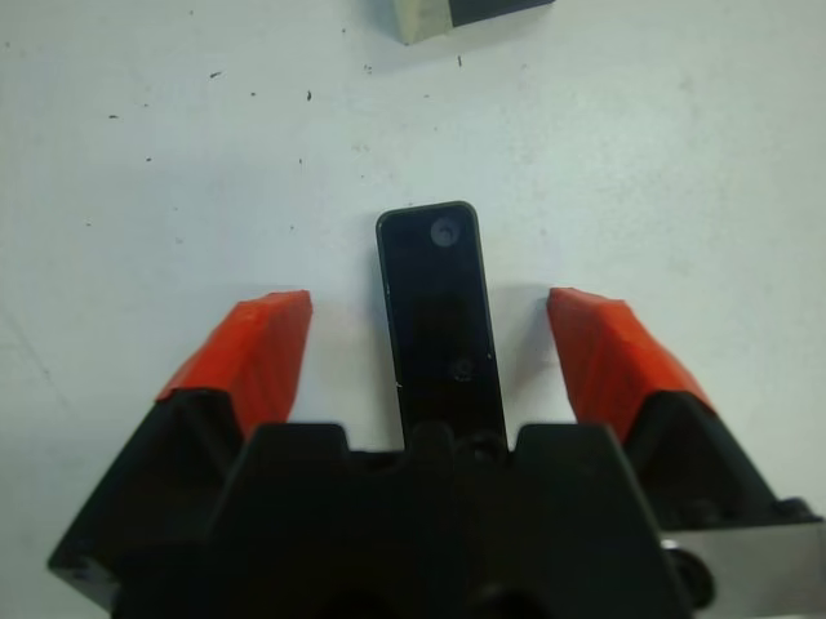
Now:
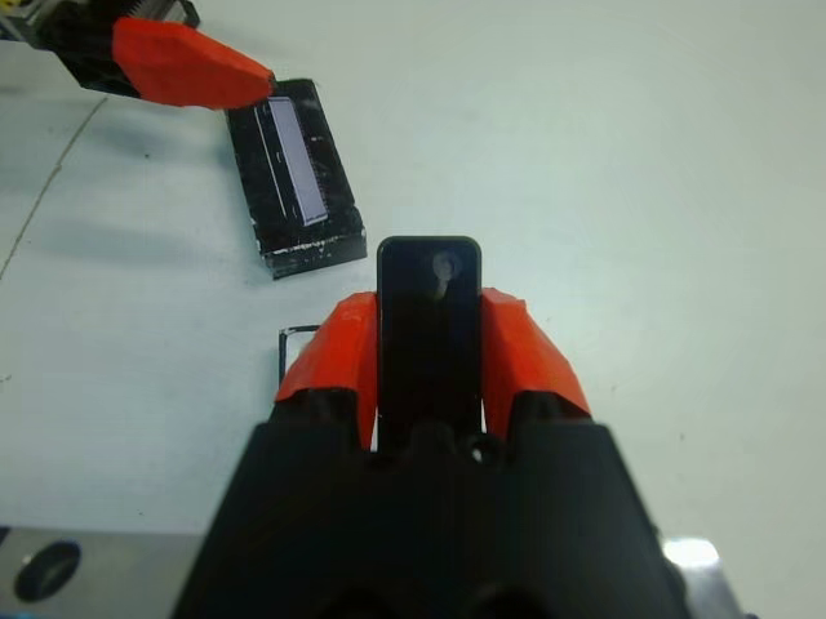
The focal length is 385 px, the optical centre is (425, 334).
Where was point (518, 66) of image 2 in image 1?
out of view
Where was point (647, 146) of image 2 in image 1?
out of view
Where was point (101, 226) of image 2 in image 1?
out of view
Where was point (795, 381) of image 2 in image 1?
out of view
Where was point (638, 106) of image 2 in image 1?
out of view
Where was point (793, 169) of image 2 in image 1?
out of view
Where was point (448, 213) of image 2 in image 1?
out of view
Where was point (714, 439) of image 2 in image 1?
out of view
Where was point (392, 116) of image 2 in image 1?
out of view
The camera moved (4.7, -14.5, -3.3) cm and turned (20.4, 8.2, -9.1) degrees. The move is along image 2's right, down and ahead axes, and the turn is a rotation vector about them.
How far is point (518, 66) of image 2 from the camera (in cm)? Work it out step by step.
In image 1: out of view, so can't triangulate
Estimated depth ≈ 28.8 cm
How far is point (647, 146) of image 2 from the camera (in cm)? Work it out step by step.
In image 1: out of view, so can't triangulate
Estimated depth ≈ 27.6 cm
